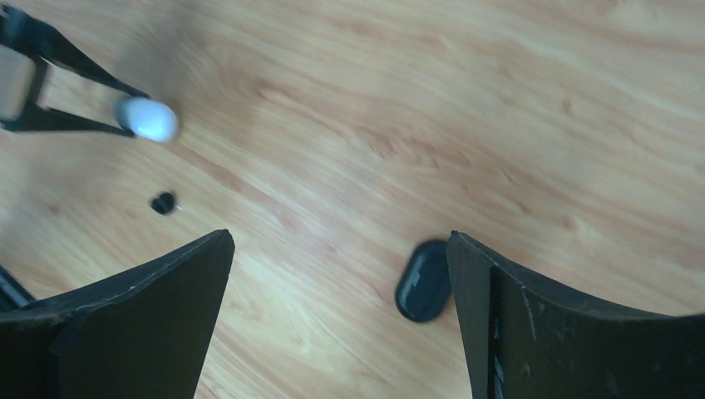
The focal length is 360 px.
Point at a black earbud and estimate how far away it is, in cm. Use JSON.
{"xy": [164, 202], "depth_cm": 36.8}
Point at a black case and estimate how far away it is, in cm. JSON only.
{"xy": [422, 282], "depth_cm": 26.4}
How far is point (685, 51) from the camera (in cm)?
23.1
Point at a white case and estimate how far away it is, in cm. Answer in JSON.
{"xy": [148, 119], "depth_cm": 34.9}
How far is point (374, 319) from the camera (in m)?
0.299
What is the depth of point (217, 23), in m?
0.360
